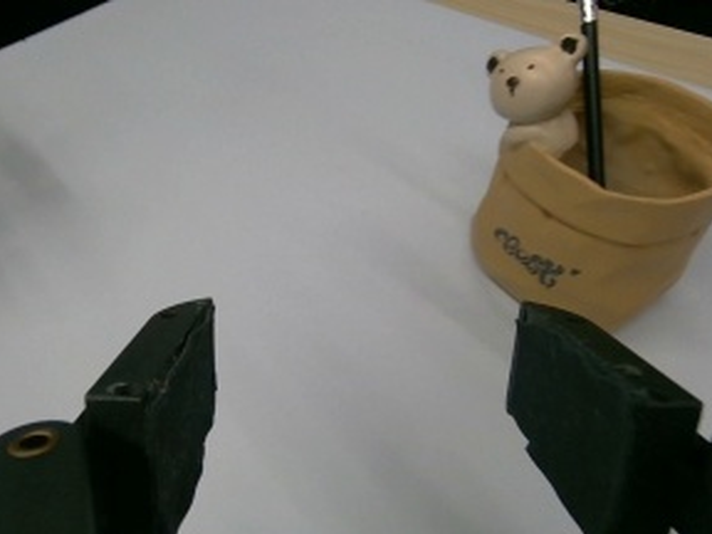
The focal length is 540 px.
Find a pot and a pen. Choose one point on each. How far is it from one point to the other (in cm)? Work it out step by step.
Pot: at (609, 206), depth ≈ 16.8 cm
Pen: at (589, 85), depth ≈ 19.1 cm
Difference across the image ≈ 4.7 cm
Depth difference = 19.1 - 16.8 = 2.3 cm
Straight-line distance = √(difference across the image² + depth difference²) = √(4.7² + 2.3²) = 5.2 cm
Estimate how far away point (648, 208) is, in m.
0.162
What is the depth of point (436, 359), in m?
0.225
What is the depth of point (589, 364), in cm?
7.6
